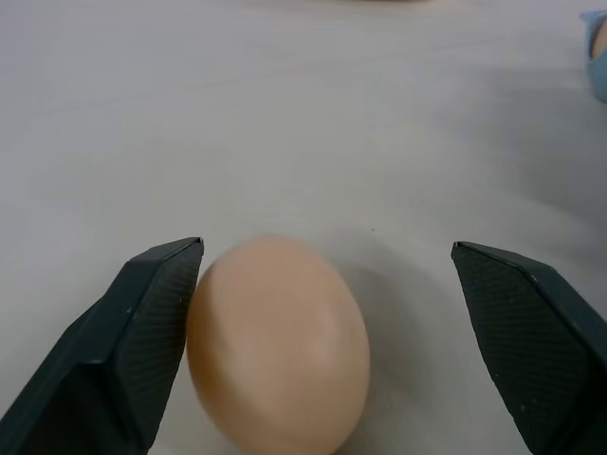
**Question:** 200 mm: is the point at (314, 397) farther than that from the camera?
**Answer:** No

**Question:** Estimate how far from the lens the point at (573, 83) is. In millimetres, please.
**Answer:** 210 mm

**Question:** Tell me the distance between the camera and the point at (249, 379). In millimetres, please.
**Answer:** 73 mm

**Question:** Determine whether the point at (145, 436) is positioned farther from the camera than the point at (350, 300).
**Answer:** No

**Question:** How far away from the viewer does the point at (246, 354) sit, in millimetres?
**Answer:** 75 mm

